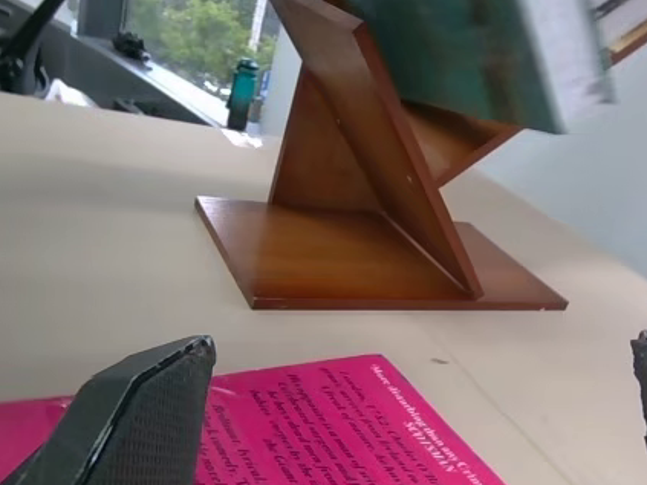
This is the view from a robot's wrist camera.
Judge whether the bookshelf at column 361, row 184 lies more than 0.8 metres away from the camera. Yes or no?
Answer:
No.
What's the depth to the spot at column 360, row 52? Roughly is fine.
Answer:
0.36 metres.
Depth check: which is nearer the camera, the spot at column 360, row 305 or the spot at column 396, row 471?
Answer:
The spot at column 396, row 471.
At what distance from the camera does the spot at column 286, row 179 appear? Roughly is fine.
Answer:
0.52 metres.
In this picture, how far from the camera is the spot at column 204, row 374? Roughly is fine.
Answer:
0.10 metres.
Quick one: depth of the spot at column 633, row 8? Roughly is fine.
Answer:
0.47 metres.
how far away is the spot at column 366, row 383 from the camera in this shot
Roughly is fine.
Answer:
0.30 metres.
